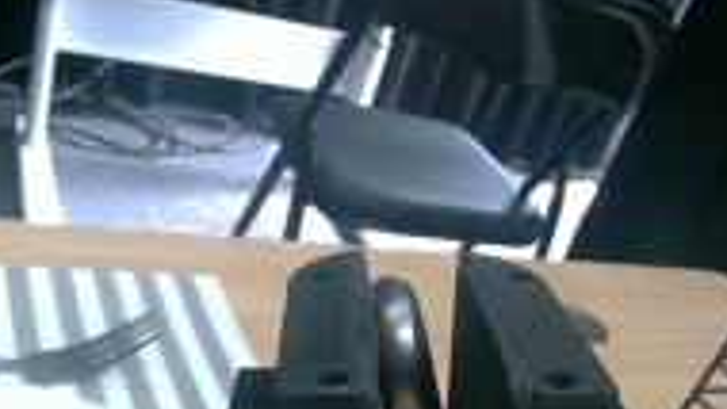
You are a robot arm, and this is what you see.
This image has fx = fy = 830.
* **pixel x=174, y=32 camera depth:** 6.2 ft
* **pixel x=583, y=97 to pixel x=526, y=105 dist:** 4.7 ft
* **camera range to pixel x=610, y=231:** 5.3 ft
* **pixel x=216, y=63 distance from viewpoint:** 6.4 ft
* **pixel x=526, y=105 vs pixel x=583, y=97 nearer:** Pixel x=583, y=97
